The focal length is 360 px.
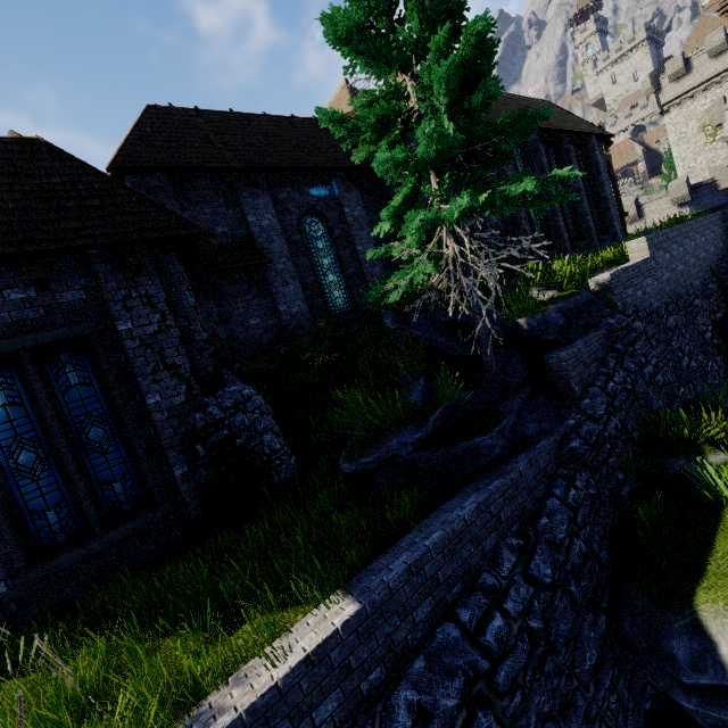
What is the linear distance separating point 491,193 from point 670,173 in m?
64.5

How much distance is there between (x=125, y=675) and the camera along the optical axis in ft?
14.2

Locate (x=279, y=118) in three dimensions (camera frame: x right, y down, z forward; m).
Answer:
(-3.37, -9.75, 14.48)

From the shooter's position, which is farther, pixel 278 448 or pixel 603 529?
pixel 278 448

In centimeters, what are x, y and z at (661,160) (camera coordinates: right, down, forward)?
(5776, -3943, 7069)

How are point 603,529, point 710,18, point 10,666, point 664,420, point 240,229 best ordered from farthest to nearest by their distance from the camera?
point 710,18, point 240,229, point 664,420, point 603,529, point 10,666

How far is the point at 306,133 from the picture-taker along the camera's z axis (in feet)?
47.2

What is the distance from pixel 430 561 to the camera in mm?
4840

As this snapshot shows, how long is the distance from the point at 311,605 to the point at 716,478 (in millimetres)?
6719

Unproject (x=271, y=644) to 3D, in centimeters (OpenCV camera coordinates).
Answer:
(-98, 297, 385)

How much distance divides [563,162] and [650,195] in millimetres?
60418

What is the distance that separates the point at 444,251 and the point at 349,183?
8407mm

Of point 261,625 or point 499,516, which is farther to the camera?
point 499,516

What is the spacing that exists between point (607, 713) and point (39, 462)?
9.75m

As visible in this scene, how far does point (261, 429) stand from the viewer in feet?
25.5

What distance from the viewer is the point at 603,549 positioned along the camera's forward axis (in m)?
6.34

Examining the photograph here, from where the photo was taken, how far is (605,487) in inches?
272

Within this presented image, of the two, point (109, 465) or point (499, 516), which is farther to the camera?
point (109, 465)

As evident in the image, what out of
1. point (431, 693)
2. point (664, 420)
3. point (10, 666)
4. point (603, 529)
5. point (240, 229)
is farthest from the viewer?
point (240, 229)

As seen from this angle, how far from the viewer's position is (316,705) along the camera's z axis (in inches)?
149

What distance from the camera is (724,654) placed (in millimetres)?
4332

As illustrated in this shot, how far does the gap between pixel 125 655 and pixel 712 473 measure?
8.96 m

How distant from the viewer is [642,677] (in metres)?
5.90
